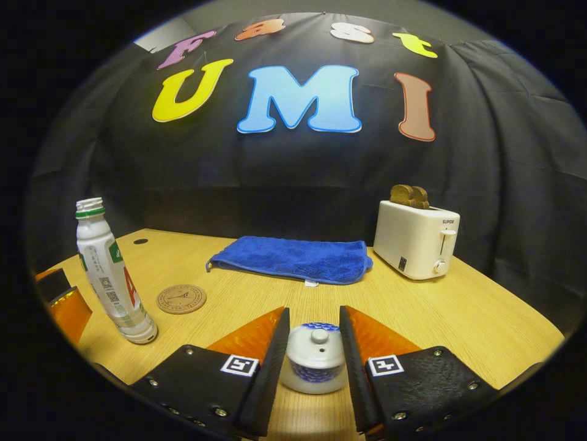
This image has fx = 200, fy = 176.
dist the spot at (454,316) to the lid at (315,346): 259 mm
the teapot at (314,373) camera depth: 99 mm
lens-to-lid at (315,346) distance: 113 mm
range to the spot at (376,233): 509 mm
